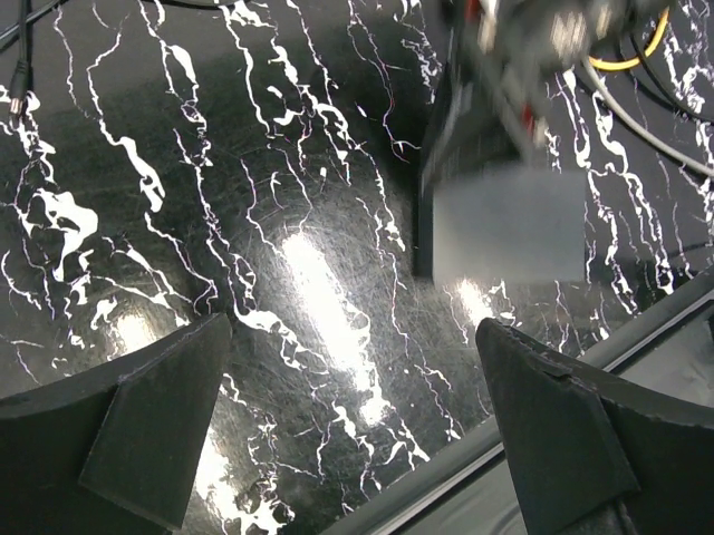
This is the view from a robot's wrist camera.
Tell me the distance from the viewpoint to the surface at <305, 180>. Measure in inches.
13.0 in
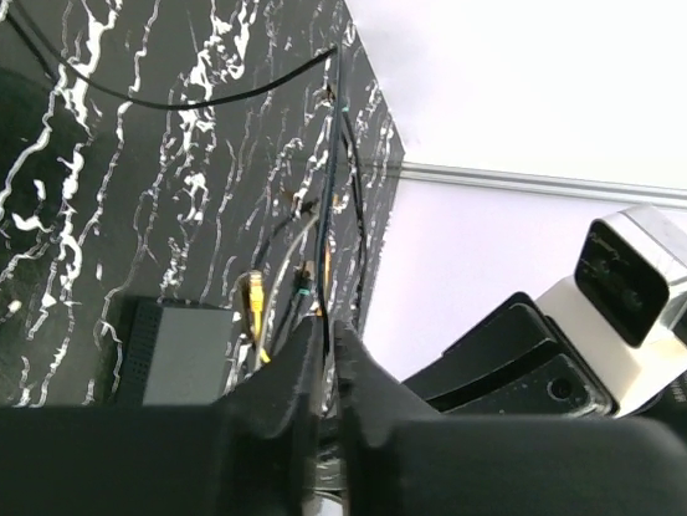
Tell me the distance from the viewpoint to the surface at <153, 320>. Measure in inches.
14.0 in
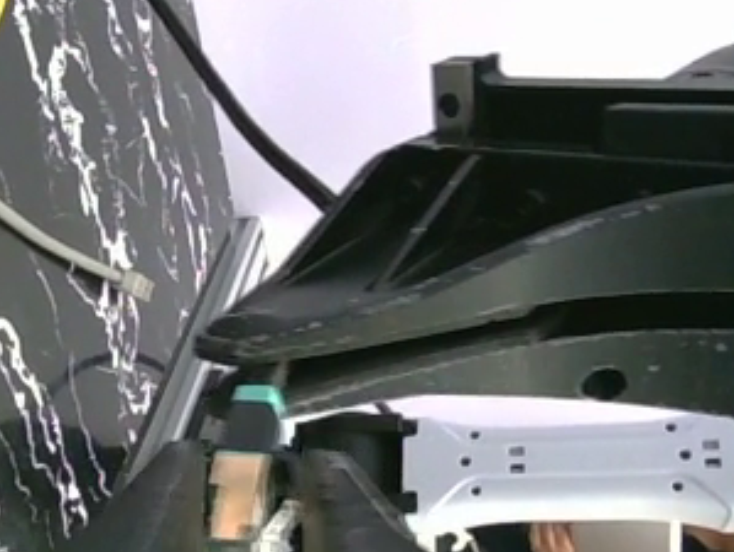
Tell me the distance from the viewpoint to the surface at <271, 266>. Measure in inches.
35.3 in
